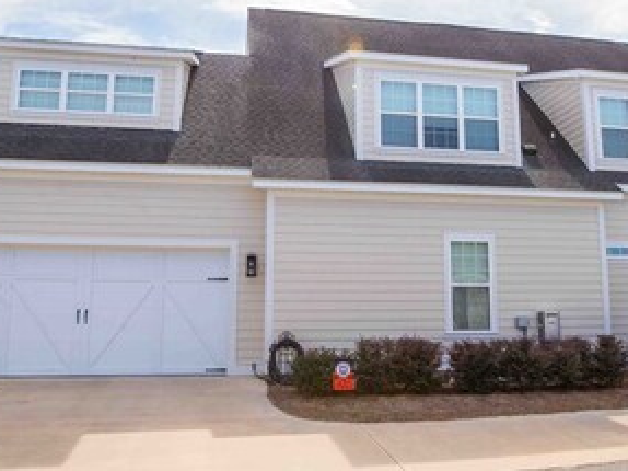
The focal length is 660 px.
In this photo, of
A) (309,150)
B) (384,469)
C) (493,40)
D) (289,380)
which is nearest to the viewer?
(384,469)

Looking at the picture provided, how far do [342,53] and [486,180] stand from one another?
5031 mm

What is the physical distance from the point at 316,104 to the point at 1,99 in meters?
6.54

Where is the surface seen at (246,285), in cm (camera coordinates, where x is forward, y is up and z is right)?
(1307, -95, -129)

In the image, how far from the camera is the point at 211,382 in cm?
1208

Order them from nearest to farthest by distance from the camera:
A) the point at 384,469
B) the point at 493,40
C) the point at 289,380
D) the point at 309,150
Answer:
the point at 384,469 → the point at 289,380 → the point at 309,150 → the point at 493,40

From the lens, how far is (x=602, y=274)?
13.6m

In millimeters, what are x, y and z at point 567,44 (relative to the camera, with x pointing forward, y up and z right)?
(19005, 5676, 7547)

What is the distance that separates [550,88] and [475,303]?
6.24 metres

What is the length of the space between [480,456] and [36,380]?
835 centimetres

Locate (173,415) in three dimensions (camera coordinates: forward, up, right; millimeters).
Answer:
(9472, -2467, -1922)

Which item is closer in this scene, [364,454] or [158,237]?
[364,454]

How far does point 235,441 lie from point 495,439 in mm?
3164

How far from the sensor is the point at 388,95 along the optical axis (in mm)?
14110

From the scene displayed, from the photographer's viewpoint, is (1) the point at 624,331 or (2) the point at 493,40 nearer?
(1) the point at 624,331

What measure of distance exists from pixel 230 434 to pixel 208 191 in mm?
5937

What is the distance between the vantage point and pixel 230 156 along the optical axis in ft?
43.8

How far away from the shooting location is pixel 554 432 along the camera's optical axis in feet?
27.7

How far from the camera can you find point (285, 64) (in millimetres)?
16227

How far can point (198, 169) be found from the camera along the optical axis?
12.9m

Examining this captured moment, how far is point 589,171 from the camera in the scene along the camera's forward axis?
14532 mm

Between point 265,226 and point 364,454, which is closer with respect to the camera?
point 364,454

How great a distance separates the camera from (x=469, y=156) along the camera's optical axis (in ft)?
46.2
